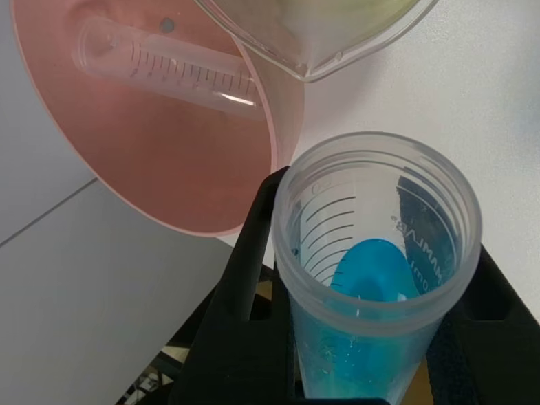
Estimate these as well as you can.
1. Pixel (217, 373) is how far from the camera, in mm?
Roughly 70 millimeters from the viewpoint.
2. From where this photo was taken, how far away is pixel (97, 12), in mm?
Around 236 millimeters.
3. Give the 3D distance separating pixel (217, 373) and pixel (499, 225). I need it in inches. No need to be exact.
Close to 8 inches.
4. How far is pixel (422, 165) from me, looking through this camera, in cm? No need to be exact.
Close to 10 centimeters.
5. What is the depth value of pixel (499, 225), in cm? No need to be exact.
24 centimeters from the camera.
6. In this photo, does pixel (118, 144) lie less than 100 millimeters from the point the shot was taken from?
no
